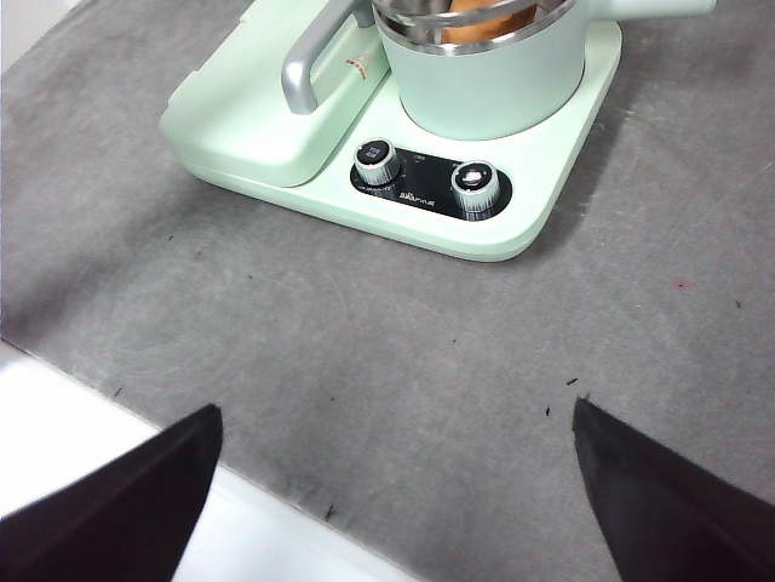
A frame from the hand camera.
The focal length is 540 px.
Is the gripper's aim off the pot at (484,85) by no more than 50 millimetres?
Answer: no
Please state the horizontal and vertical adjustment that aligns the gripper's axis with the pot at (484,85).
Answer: right by 62 millimetres, up by 66 millimetres
